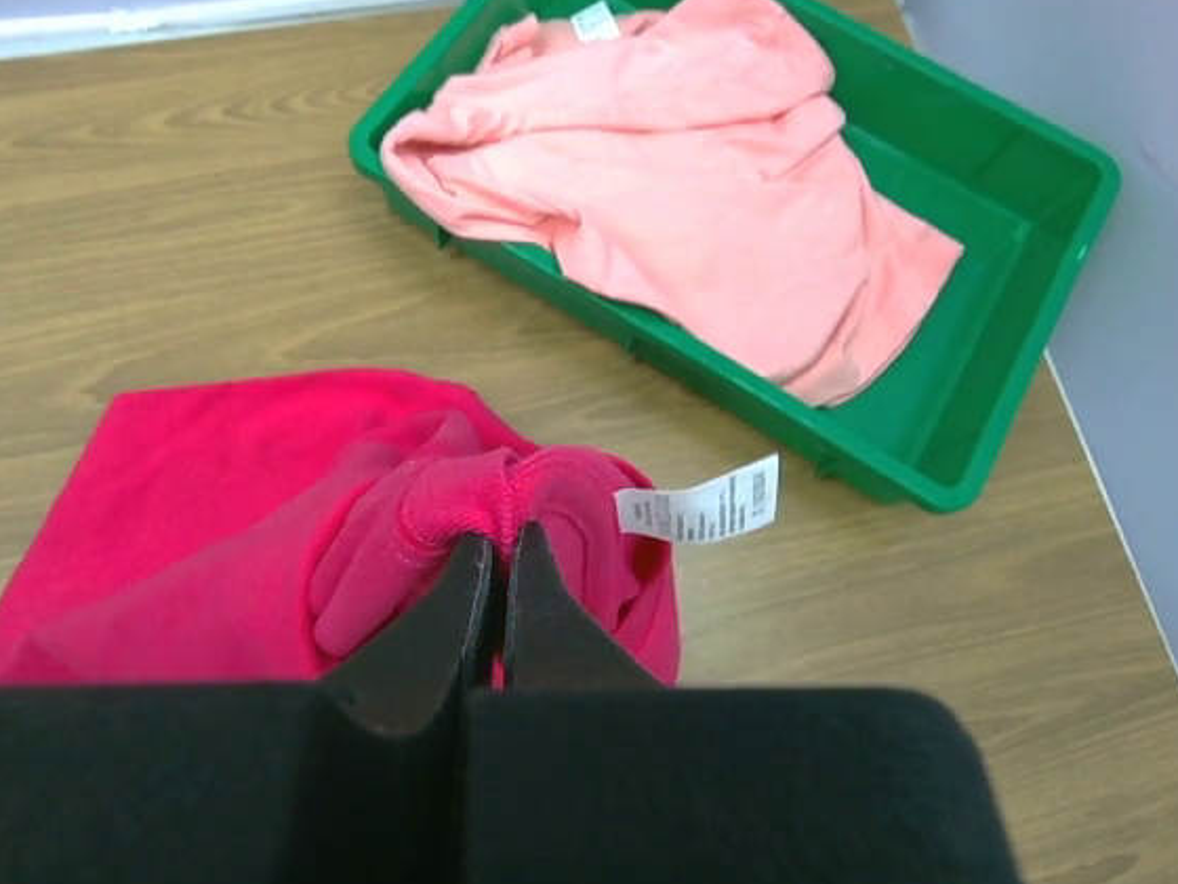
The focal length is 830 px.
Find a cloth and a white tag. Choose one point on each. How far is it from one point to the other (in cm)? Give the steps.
Cloth: pixel (672, 154), depth: about 49.2 cm
White tag: pixel (592, 26), depth: about 52.4 cm
Offset in the image plane: about 10.4 cm
Depth offset = 52.4 - 49.2 = 3.2 cm
Distance = sqrt(offset in the image plane^2 + depth offset^2) = sqrt(10.4^2 + 3.2^2) = 10.9 cm
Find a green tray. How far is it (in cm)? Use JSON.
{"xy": [1012, 186], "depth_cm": 50.2}
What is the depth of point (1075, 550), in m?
0.458
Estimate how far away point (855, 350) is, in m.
0.471
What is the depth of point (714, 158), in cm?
49.3
